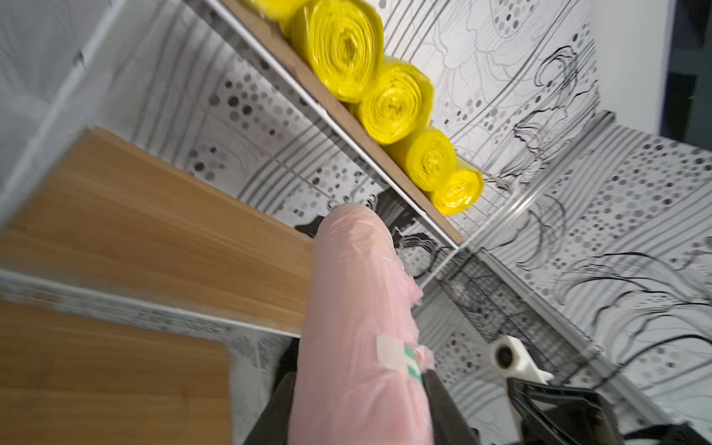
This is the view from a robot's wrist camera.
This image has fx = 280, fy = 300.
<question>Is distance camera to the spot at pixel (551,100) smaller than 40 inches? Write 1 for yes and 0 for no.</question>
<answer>1</answer>
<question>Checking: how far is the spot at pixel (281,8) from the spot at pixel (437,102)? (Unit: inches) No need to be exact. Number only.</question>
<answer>20</answer>
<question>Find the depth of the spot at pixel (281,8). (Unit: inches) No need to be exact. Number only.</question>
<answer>5</answer>
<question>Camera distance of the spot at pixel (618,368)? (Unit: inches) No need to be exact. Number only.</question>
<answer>23</answer>
